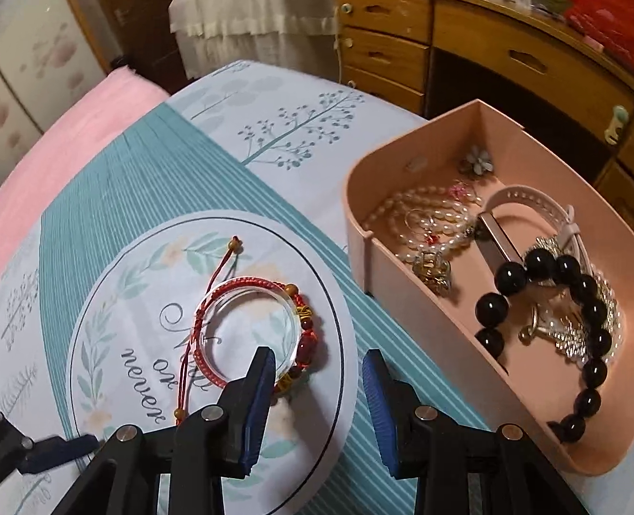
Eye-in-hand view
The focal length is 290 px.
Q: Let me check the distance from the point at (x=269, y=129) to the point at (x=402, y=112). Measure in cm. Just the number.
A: 11.4
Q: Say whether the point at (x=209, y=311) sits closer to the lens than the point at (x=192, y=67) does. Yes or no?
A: yes
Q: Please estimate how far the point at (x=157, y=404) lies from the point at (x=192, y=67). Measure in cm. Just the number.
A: 230.2
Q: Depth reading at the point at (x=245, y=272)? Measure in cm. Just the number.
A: 16.1
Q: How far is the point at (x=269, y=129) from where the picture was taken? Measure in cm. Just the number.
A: 23.1
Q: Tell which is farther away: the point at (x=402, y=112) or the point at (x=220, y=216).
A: point at (x=402, y=112)
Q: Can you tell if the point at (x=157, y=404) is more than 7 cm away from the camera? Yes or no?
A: yes
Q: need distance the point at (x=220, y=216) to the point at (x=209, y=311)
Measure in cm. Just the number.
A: 6.8
